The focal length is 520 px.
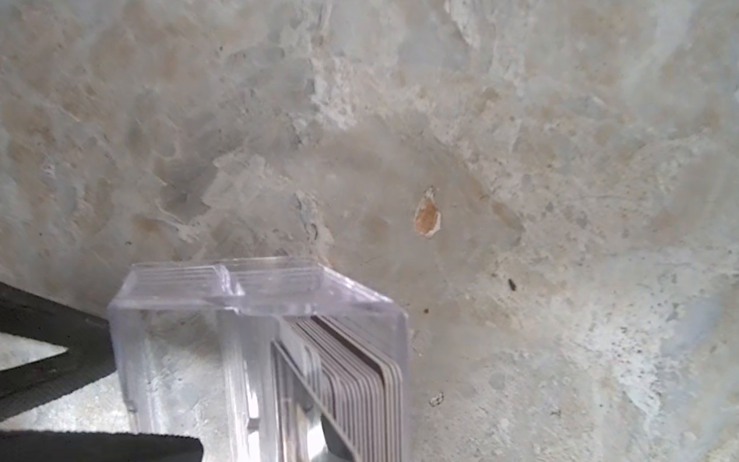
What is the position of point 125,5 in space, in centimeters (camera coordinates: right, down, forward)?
(-7.1, -6.0, 16.1)

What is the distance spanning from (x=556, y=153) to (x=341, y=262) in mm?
71

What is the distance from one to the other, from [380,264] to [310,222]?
2.5 centimetres

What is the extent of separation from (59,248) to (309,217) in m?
0.08

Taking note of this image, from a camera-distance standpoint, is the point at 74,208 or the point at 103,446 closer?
the point at 103,446

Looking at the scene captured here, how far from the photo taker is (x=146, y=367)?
0.16 m

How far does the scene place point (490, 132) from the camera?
0.534ft

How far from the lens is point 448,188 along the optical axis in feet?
0.54

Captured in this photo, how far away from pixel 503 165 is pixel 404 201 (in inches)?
1.22

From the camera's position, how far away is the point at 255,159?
0.16m

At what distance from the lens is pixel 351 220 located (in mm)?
165

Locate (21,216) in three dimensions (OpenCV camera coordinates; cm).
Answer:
(-11.1, -0.4, 16.5)

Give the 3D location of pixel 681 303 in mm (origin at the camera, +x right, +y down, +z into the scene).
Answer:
(97, 22, 166)

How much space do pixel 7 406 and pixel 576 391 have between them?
0.17 m

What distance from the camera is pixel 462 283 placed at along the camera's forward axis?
16.6cm

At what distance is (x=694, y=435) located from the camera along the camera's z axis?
0.17 metres

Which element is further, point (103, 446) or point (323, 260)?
point (323, 260)

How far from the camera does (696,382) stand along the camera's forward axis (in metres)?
0.17

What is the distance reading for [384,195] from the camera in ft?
0.54

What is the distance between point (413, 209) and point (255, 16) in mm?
70
